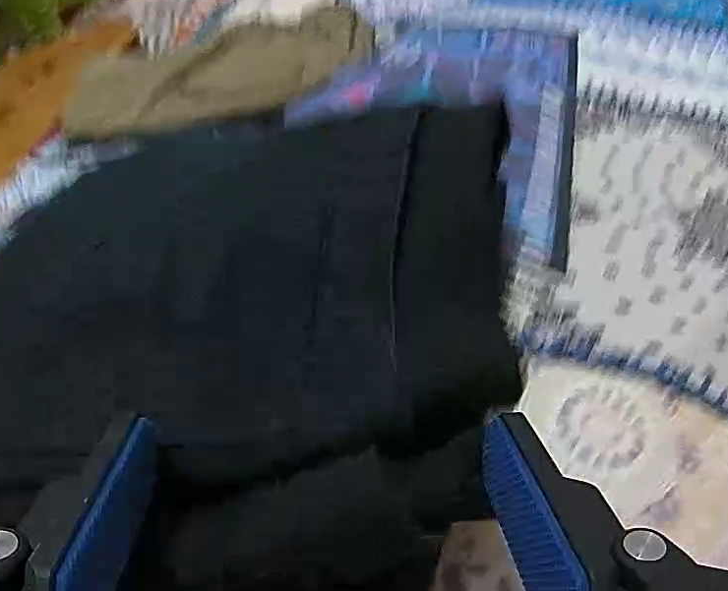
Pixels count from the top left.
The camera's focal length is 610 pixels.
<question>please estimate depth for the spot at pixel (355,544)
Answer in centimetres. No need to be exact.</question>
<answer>about 12 cm</answer>
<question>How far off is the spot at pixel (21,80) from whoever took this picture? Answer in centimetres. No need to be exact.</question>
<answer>about 86 cm</answer>
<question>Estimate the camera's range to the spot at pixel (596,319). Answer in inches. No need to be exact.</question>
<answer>about 9 in</answer>
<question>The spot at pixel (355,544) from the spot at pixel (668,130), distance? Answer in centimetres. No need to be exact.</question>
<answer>about 35 cm</answer>
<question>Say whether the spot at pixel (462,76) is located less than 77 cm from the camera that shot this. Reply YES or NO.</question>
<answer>YES</answer>
